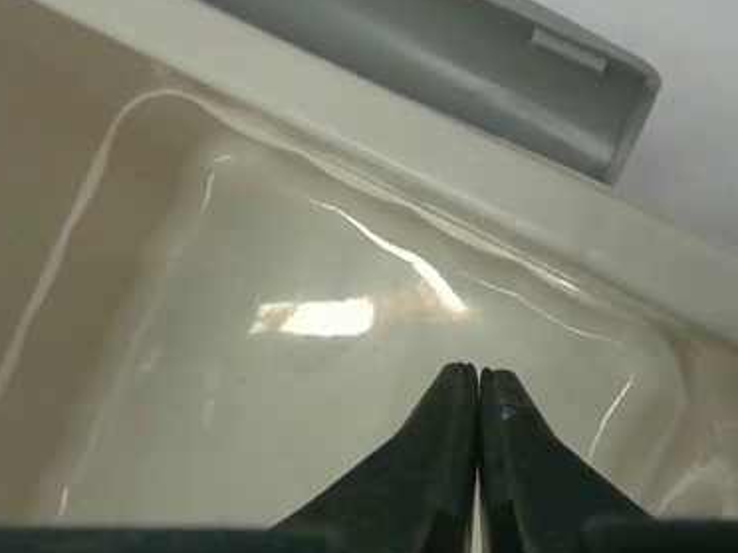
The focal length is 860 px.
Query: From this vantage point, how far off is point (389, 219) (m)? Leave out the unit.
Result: 0.273
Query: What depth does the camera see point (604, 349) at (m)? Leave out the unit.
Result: 0.253
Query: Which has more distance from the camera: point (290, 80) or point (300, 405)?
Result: point (300, 405)
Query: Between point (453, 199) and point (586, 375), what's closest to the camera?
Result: point (453, 199)
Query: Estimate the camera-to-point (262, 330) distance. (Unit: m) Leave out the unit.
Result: 0.285
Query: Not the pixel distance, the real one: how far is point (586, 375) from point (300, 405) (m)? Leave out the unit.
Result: 0.091
